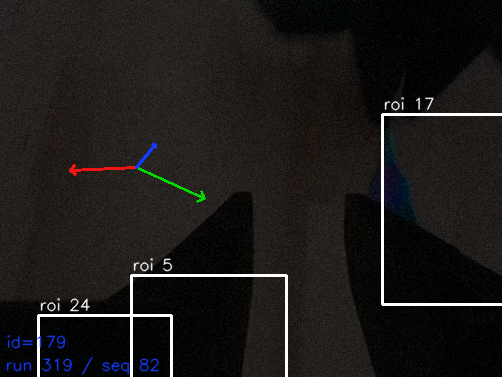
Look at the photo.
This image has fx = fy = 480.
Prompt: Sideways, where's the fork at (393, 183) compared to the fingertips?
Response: 64 mm to the right

